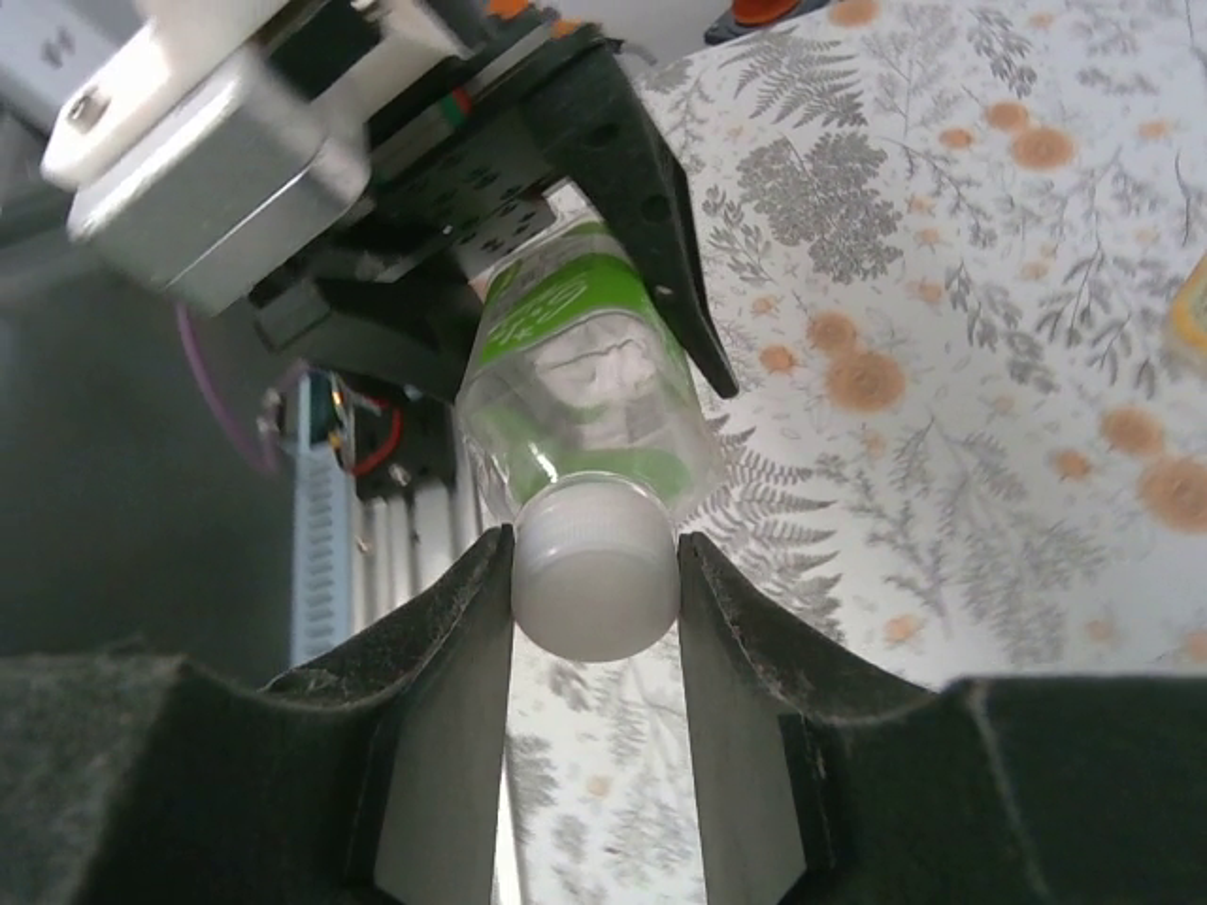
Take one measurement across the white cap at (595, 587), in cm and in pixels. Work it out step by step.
Actual span ≈ 3.4 cm
Edge pixels: (595, 476), (595, 660)
Span in pixels = 660 − 476 = 184 px
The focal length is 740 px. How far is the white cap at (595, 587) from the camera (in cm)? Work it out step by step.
Distance from the camera = focal length × actual span / span in pixels = 740 × 3.4 / 184 = 13.7 cm
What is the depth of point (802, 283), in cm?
50.1
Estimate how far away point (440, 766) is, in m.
0.072
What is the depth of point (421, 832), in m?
0.066
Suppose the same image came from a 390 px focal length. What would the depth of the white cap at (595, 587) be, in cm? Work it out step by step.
Distance from the camera = focal length × actual span / span in pixels = 390 × 3.4 / 184 = 7.2 cm
